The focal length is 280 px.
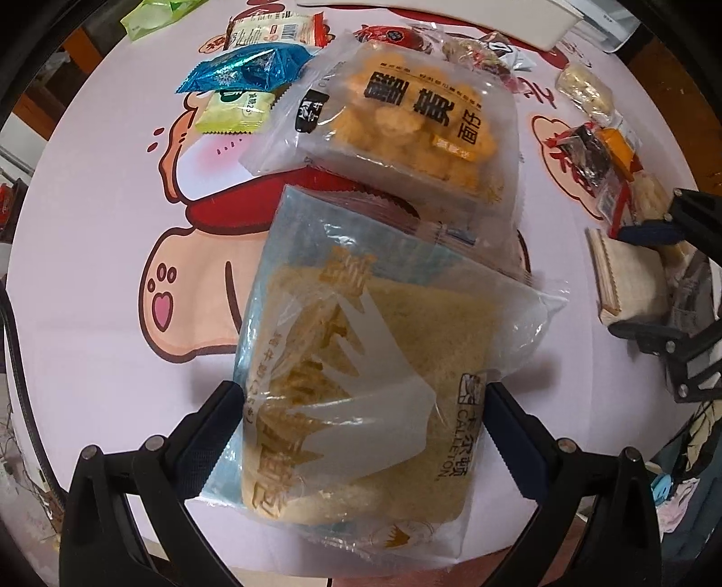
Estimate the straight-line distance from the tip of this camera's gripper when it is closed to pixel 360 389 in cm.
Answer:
4.1

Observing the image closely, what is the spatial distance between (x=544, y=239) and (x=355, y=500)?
0.169m

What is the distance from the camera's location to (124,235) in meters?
0.125

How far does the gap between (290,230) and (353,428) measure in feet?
0.254

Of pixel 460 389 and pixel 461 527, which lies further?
pixel 461 527

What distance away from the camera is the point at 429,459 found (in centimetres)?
8.7

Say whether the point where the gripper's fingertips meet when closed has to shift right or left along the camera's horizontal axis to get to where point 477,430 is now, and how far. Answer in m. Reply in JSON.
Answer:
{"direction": "right", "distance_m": 0.046}

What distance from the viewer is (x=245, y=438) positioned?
0.090m

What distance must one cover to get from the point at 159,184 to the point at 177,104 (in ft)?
0.258

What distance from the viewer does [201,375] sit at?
122 millimetres

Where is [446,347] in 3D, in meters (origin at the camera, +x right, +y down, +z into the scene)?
(0.031, 0.015, 0.095)

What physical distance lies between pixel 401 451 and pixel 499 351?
56 mm

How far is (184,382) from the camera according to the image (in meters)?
0.121

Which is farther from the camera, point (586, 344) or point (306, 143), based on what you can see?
point (586, 344)

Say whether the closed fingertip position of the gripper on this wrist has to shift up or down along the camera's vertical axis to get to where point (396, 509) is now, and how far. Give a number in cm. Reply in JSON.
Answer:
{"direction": "down", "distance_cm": 4.3}

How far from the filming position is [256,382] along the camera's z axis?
93 mm

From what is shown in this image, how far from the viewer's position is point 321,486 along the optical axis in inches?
3.34

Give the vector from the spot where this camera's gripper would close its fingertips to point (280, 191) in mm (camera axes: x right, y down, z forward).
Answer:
(-40, -94, 1)

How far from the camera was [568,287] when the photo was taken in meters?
0.137

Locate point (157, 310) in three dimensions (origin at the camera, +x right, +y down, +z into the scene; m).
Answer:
(-0.109, 0.002, 0.123)

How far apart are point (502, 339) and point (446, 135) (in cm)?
8.9

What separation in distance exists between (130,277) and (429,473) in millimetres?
183

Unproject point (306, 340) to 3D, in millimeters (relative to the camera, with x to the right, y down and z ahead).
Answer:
(-18, 12, 93)

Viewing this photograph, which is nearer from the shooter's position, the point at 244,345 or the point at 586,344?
the point at 244,345

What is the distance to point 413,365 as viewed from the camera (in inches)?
3.64
